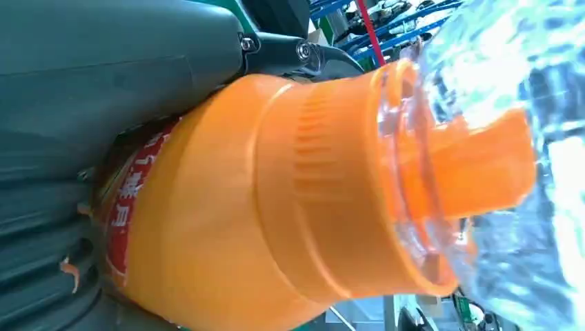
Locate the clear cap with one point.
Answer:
[483, 137]

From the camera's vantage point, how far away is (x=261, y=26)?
825mm
